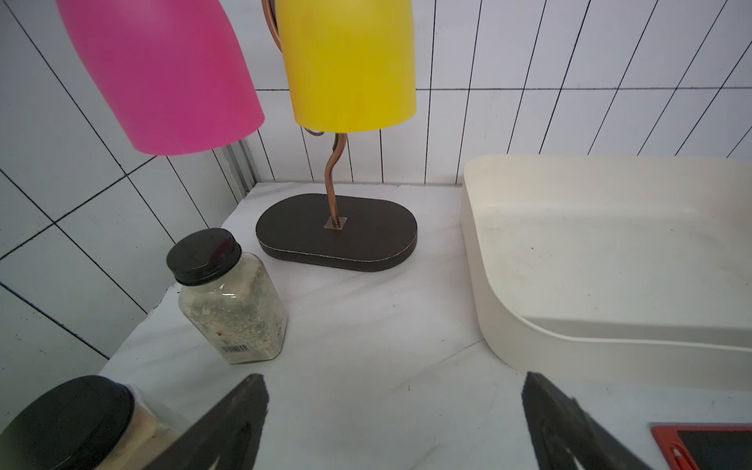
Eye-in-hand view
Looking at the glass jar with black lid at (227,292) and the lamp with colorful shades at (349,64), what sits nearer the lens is the lamp with colorful shades.
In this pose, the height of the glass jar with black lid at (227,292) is 111 mm.
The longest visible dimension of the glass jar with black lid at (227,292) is 111 mm.
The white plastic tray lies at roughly 288 mm from the camera.
